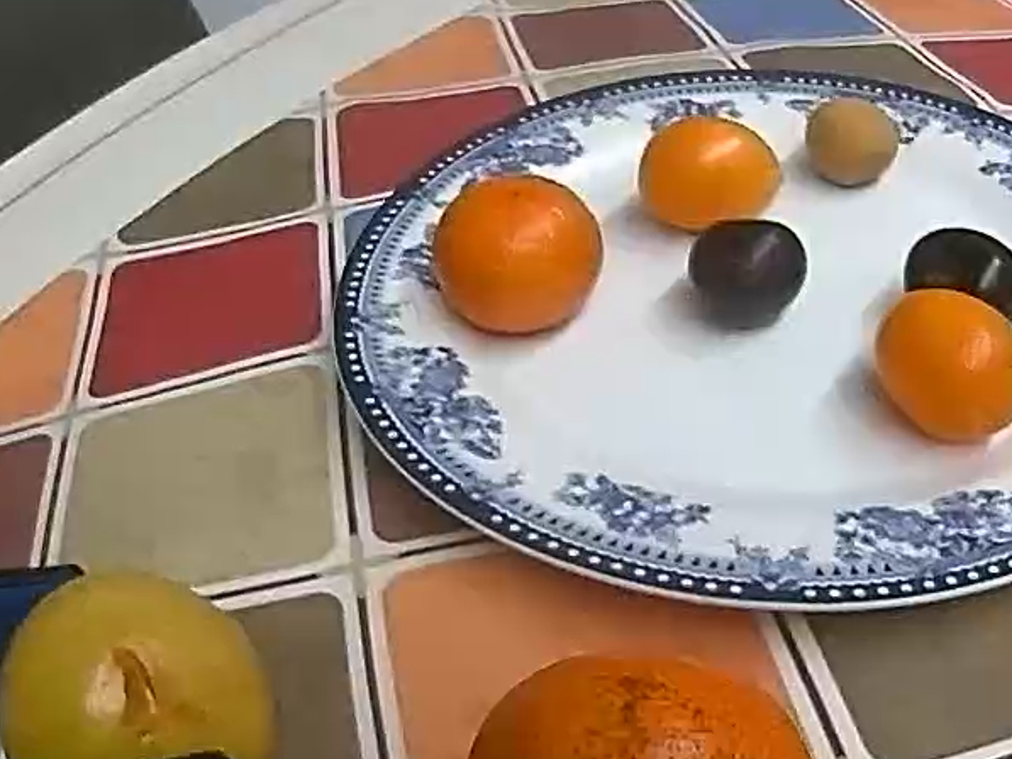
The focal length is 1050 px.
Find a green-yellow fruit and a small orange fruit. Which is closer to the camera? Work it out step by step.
Green-yellow fruit: pixel (119, 668), depth ≈ 14.0 cm
Small orange fruit: pixel (516, 239), depth ≈ 23.1 cm
Comparison: 14.0 < 23.1
Answer: green-yellow fruit
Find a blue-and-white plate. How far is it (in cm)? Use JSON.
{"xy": [646, 446], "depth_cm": 22.2}
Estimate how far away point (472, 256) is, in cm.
23.2
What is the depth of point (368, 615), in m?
0.200
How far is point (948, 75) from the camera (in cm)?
35.6
